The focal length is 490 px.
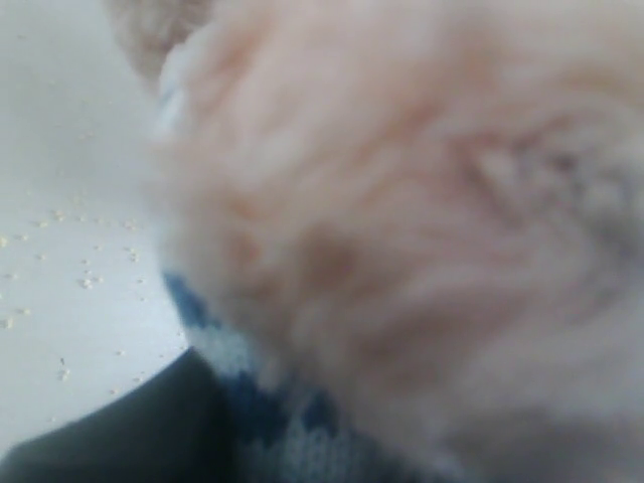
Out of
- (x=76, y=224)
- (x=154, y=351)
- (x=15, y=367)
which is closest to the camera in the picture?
(x=15, y=367)

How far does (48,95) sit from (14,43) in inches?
0.83

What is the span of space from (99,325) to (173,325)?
0.125 feet

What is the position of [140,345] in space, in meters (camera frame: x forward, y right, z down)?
(0.217, -0.078, 0.055)

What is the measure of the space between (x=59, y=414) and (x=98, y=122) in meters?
0.118

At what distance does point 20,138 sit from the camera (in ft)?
0.613

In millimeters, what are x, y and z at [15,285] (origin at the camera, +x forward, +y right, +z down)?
(178, -108, 24)

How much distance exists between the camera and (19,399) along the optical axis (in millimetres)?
173

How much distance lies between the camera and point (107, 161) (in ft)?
0.709

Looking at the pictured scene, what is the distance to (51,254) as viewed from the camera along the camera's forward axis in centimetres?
19.1

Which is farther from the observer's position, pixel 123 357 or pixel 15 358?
pixel 123 357

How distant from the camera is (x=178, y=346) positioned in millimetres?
234

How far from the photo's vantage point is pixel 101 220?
0.210m

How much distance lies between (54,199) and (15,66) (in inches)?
2.03

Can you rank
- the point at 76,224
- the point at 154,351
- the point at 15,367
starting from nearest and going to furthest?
the point at 15,367
the point at 76,224
the point at 154,351

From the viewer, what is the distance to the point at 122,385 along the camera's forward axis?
0.207m

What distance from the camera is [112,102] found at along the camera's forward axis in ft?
0.730

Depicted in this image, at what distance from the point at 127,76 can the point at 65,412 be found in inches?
5.70

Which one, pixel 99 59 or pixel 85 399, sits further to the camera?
pixel 99 59

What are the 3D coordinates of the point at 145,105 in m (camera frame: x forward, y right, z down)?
(0.239, -0.084, -0.055)

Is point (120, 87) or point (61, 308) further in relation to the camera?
point (120, 87)

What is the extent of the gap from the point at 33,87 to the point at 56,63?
0.051ft

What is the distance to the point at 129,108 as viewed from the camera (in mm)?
230
